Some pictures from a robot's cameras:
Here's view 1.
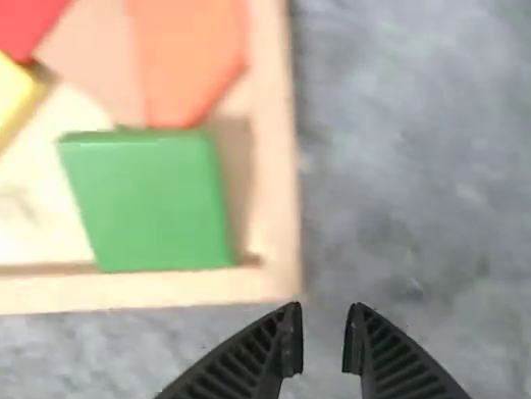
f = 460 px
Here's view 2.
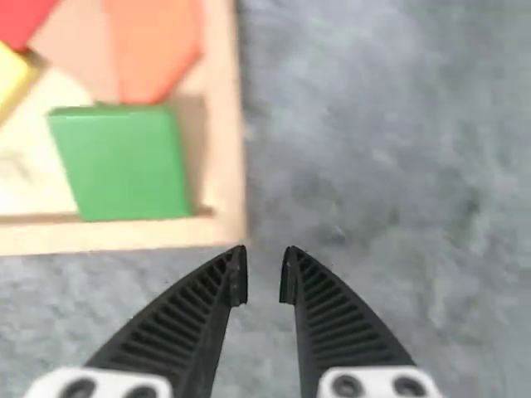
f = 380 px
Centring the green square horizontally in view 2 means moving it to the right.
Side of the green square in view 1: left.
